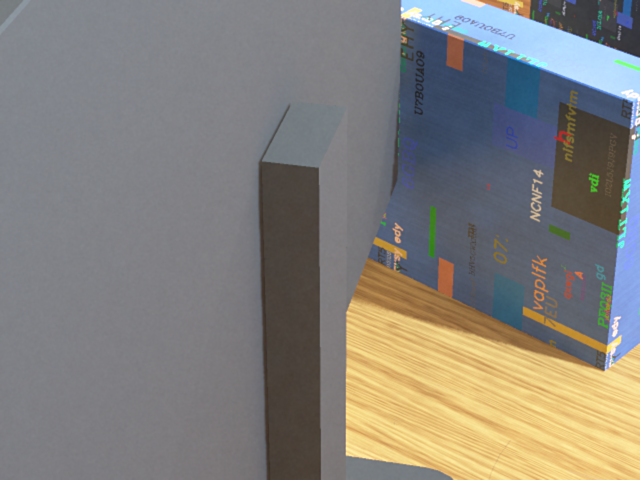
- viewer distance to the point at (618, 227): 40 in
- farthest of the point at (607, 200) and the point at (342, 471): the point at (607, 200)
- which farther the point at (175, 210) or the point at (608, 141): the point at (608, 141)
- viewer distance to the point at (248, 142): 28 in
